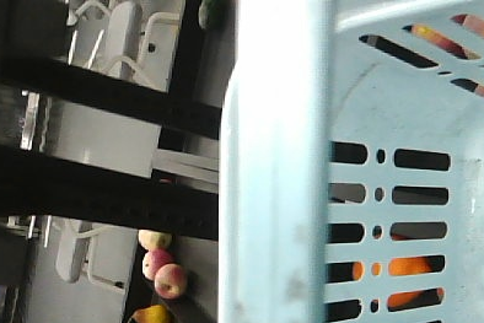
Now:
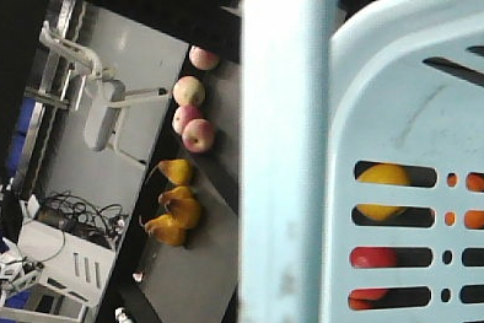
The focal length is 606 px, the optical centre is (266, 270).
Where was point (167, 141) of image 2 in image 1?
[140, 287]
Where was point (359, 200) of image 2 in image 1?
out of view
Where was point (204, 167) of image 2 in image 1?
[181, 314]
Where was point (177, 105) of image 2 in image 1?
[145, 249]
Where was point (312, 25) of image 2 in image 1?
moved
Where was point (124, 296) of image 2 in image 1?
out of view
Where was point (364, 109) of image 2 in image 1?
out of view
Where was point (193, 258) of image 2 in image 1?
out of view
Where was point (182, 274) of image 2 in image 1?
out of view
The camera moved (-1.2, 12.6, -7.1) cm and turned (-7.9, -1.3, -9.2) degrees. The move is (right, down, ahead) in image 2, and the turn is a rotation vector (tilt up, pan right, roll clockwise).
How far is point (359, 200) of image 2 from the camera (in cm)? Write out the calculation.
Same point in image 1: out of view, so can't triangulate
Depth by eye: about 23.7 cm
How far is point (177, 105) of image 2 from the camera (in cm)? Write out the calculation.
Same point in image 1: (145, 249)
Lens distortion: small
With the camera's turn undone = (145, 249) rotated by (7.9, 1.3, 9.2) degrees = (169, 147)
Parallax in y = 147 - 105 = 42 px
Pixels from centre = 147 - 270 = -123 px
Depth = (focal length * move down - pixels from centre * move ahead) / parallax = (606 * 12.6 - (-123) * (-7.1)) / 42 = (7635.6 - 873.3) / 42 = 6762.3 / 42 = 161.0 cm
